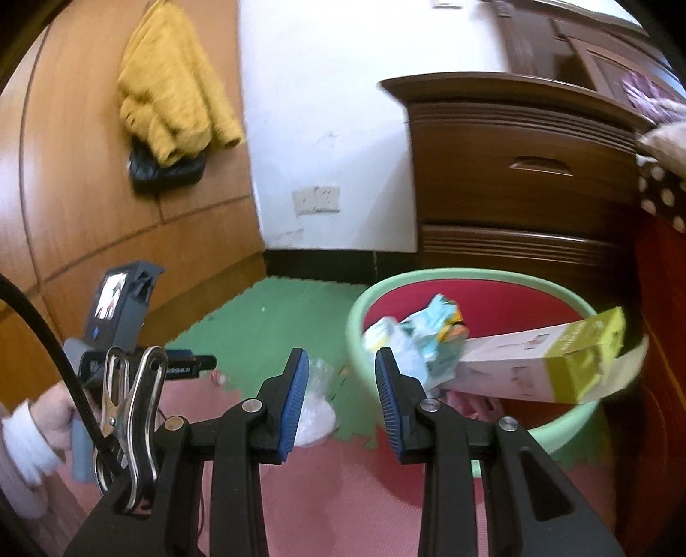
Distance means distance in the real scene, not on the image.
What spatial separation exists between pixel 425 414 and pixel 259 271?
1.04m

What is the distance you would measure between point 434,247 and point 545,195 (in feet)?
0.65

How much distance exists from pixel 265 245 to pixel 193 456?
103.1 centimetres

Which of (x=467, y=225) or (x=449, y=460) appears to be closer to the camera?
(x=449, y=460)

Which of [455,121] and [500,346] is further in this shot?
[455,121]

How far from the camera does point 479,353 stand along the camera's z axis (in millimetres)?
213

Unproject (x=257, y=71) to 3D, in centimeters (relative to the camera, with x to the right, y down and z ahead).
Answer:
(-32.3, -81.2, 70.7)

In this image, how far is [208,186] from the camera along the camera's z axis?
0.73m

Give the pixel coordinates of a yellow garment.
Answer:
(172,82)

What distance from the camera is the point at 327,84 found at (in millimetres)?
653

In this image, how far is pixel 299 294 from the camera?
895 mm

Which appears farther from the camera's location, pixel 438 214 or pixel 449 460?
pixel 438 214

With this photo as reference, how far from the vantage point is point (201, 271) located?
2.479ft

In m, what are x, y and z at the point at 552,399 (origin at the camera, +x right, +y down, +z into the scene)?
(0.142, 0.076, 0.125)

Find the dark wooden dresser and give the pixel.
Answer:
(515, 172)

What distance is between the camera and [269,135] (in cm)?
81.5

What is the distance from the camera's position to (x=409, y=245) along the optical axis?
0.79 metres

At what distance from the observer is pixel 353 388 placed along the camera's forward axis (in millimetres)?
484

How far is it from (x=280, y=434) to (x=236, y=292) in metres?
0.95
